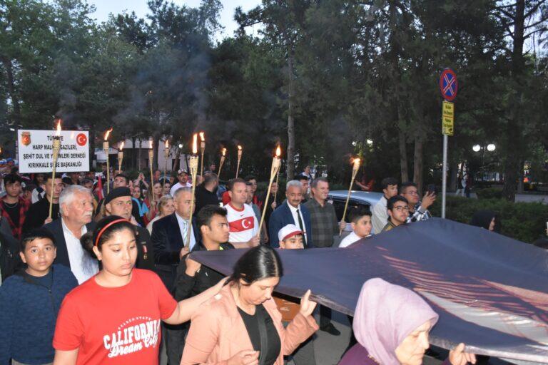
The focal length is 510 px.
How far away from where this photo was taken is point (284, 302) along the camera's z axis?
15.7 feet

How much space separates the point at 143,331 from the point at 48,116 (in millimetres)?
35906

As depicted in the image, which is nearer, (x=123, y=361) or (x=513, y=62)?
(x=123, y=361)

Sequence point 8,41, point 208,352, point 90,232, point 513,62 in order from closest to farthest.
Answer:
1. point 208,352
2. point 90,232
3. point 513,62
4. point 8,41

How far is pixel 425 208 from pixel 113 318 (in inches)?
209

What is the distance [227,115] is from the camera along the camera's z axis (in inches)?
1262

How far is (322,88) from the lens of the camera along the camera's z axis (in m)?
17.1

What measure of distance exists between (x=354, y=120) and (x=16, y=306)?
1357 centimetres

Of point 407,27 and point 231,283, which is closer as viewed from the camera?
point 231,283

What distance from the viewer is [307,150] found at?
109 ft

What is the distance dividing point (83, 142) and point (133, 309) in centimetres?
761

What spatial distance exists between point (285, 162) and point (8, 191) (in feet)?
96.8

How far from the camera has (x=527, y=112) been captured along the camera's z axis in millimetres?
12852

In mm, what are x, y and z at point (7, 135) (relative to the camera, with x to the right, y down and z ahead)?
(-21282, -3732, 41000)

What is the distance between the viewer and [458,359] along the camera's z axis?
99.1 inches

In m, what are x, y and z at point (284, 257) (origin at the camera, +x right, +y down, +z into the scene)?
(0.09, 0.62, 4.25)

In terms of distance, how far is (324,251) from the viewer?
462 cm

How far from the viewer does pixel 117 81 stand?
34906 mm

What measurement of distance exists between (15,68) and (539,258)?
45.0m

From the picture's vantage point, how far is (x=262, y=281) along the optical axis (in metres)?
2.71

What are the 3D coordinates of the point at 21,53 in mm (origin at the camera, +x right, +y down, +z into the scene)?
(-19144, -9829, 38969)

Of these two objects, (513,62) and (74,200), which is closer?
(74,200)

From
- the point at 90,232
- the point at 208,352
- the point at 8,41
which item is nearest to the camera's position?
the point at 208,352
